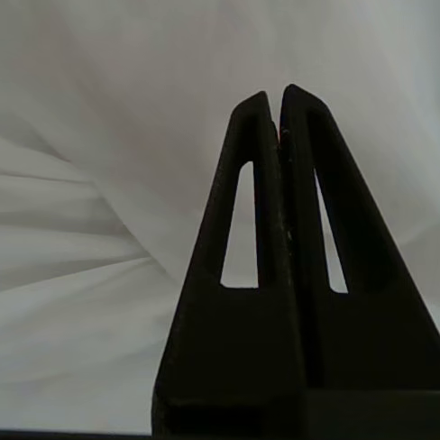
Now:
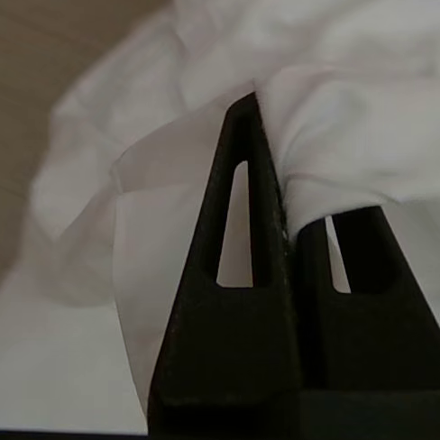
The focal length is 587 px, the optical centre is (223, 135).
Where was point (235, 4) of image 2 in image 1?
out of view
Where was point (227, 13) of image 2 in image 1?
out of view
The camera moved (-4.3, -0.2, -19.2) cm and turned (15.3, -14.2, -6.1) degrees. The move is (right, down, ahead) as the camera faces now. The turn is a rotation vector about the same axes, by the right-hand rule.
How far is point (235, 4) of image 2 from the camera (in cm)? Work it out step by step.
Same point in image 1: out of view, so can't triangulate
Estimated depth ≈ 49.5 cm
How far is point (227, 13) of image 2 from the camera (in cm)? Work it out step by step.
Same point in image 1: out of view, so can't triangulate
Estimated depth ≈ 49.7 cm
